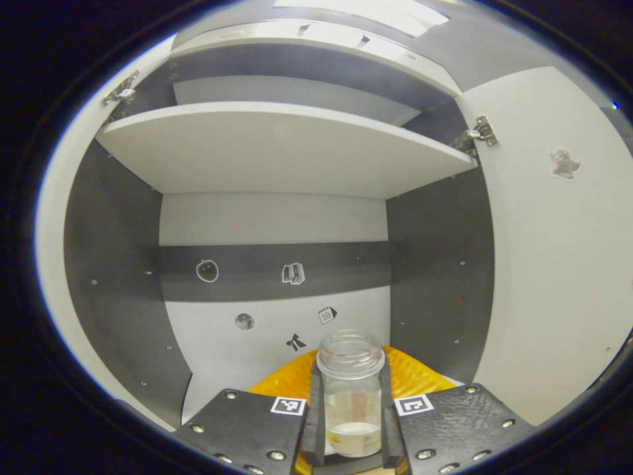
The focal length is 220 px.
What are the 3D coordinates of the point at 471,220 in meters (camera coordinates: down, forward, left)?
(-0.033, 0.264, -0.239)

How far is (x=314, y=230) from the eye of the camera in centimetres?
43.4

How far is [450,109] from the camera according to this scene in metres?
0.260

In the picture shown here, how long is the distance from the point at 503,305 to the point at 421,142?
0.278 m

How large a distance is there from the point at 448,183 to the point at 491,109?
179 millimetres

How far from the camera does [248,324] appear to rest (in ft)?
1.222

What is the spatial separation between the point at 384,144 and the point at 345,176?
0.394ft

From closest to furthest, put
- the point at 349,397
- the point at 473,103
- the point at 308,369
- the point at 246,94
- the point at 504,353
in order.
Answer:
the point at 349,397, the point at 308,369, the point at 504,353, the point at 473,103, the point at 246,94

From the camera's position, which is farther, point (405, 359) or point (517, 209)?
point (517, 209)

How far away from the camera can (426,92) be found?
254 millimetres

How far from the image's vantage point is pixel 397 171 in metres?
0.306

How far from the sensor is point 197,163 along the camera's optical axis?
0.251 meters

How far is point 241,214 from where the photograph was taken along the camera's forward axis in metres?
0.394

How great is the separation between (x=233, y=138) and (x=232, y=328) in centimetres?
37.2

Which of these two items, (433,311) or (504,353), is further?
(433,311)

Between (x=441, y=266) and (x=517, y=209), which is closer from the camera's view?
(x=517, y=209)

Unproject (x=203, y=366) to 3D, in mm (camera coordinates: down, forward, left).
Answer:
(310, 328, 262)

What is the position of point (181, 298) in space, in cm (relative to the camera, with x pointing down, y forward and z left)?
(13.1, 33.8, 27.1)

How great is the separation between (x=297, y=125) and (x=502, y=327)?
0.397 metres

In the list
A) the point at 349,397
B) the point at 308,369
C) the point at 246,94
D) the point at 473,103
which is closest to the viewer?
the point at 349,397

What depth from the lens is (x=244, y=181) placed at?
0.341 metres

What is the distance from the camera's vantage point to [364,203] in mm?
476

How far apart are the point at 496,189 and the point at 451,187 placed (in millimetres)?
95
